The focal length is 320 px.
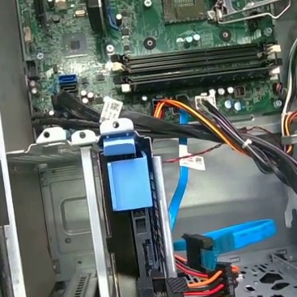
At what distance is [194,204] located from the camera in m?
0.328

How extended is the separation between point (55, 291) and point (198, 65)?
9.87 inches

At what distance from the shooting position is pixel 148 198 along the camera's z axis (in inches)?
6.60

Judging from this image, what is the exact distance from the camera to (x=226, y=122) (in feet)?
0.873

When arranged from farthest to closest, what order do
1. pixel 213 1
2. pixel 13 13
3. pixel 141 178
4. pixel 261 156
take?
pixel 213 1
pixel 13 13
pixel 261 156
pixel 141 178

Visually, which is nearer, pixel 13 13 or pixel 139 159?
pixel 139 159

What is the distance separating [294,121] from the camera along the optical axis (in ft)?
0.985

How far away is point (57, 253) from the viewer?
1.005ft

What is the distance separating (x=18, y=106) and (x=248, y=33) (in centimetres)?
22.8

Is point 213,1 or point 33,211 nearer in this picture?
point 33,211

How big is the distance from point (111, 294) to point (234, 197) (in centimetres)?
20.0

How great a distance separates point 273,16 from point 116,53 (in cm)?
15.4

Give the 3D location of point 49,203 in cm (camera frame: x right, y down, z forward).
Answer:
(-9.7, 5.4, 31.0)

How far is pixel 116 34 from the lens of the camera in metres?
0.314

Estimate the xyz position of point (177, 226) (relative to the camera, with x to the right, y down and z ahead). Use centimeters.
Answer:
(3.0, 8.0, 32.5)

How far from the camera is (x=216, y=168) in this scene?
0.333 metres

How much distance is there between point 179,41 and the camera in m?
0.319

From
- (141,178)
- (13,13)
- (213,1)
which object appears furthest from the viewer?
(213,1)

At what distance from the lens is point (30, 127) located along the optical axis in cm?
28.5

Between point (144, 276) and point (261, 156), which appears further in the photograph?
point (261, 156)

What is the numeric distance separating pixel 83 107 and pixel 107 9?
0.103 m

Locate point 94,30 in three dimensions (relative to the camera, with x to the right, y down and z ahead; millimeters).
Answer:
(-48, -106, 294)
